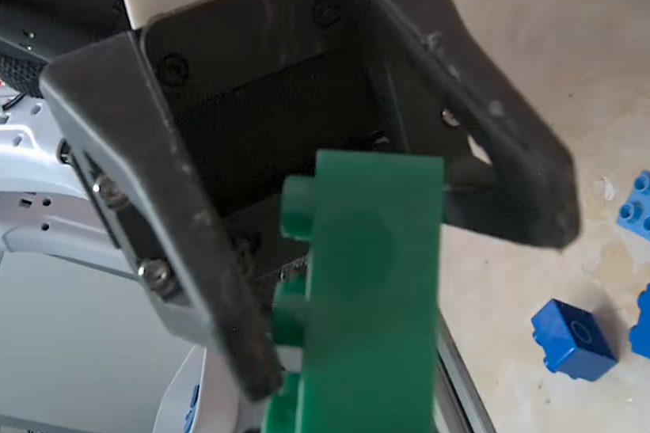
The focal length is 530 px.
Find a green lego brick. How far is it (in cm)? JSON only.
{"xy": [357, 358], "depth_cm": 8.1}
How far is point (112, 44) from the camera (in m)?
0.119
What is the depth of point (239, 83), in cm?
13.6
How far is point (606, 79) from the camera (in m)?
0.368
